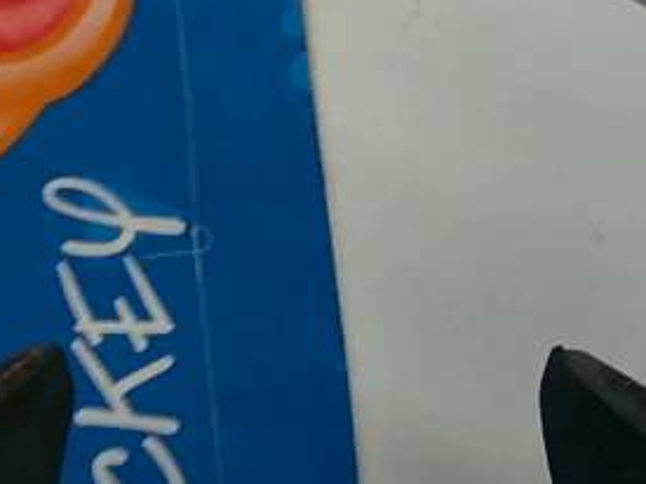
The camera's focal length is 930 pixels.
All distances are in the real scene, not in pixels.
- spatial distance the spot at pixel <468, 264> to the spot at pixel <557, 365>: 0.174 m
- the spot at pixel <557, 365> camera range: 0.139 m
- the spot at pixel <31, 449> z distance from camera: 0.128 m
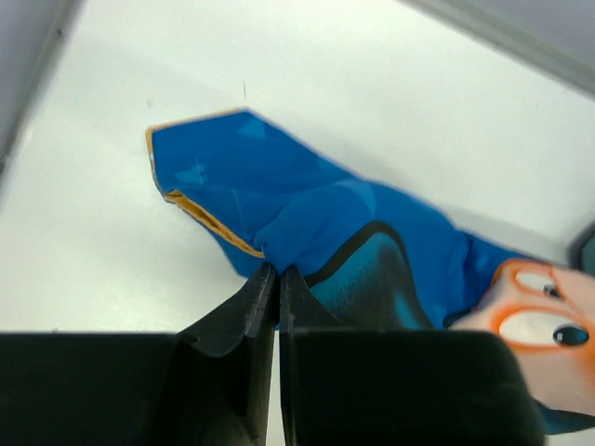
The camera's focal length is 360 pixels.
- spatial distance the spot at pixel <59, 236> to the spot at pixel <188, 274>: 0.141 m
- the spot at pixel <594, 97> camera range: 0.515 m
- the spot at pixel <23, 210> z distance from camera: 0.379 m
